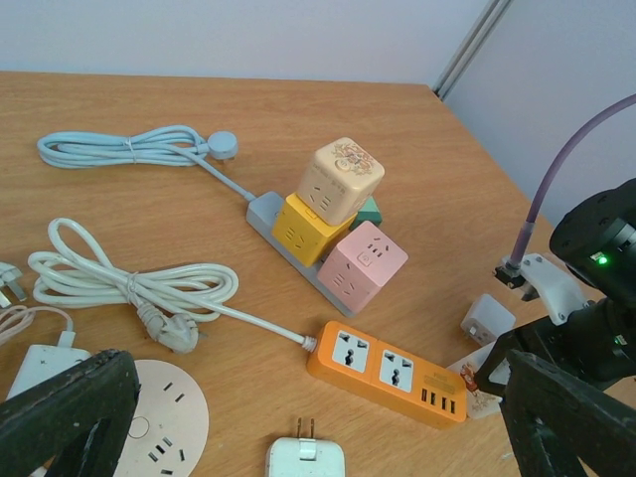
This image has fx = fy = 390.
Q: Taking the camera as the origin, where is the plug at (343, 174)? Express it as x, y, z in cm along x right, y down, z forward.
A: 2.5, -5.4, 34.5
